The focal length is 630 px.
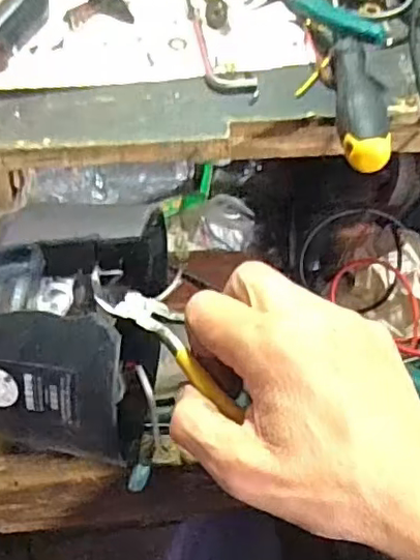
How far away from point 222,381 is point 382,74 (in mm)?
253

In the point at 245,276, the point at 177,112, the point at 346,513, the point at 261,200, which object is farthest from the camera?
the point at 261,200

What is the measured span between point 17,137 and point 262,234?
237 mm

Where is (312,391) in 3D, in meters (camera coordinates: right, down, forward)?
(0.040, 0.043, 0.244)

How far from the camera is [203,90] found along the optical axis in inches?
16.08

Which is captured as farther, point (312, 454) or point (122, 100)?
point (122, 100)

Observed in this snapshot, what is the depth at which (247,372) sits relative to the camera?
25.4 cm

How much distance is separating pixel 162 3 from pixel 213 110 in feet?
0.366

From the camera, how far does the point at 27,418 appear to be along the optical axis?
0.294 meters

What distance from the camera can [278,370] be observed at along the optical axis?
245mm

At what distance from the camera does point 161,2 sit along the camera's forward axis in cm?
45.6

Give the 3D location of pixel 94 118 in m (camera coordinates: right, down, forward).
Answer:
(-0.071, -0.099, 0.393)

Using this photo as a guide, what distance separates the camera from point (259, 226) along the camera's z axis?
552 millimetres

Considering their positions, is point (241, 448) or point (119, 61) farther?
point (119, 61)

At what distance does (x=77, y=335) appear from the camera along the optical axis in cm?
27.4

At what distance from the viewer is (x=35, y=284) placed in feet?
0.992

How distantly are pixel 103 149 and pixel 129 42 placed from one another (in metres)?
0.092

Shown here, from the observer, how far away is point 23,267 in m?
0.297

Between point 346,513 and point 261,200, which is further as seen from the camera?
point 261,200

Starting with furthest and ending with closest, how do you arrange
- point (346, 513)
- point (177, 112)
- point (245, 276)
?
point (177, 112) > point (245, 276) > point (346, 513)

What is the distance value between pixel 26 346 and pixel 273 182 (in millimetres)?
337

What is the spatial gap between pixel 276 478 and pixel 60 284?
0.139m

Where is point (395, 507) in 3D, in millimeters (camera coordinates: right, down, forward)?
(70, 86, 236)
